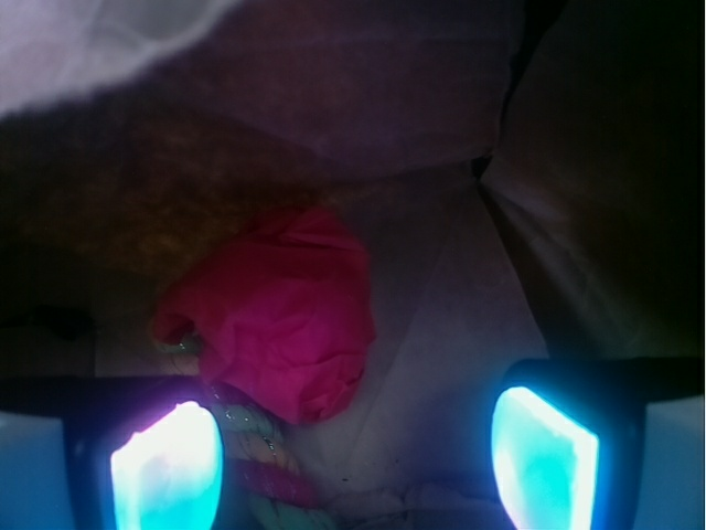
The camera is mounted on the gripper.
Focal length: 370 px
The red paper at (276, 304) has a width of 5.2cm.
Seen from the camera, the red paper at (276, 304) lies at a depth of 8.3cm.
